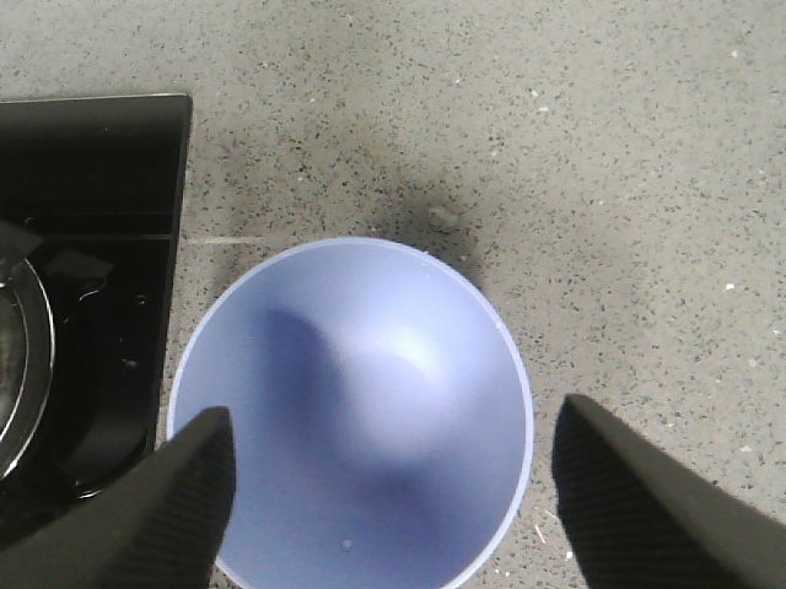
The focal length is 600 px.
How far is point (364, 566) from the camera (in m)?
0.250
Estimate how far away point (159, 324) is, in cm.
33.4
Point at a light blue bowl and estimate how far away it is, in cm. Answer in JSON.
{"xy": [356, 417], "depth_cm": 30.3}
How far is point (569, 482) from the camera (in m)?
0.113
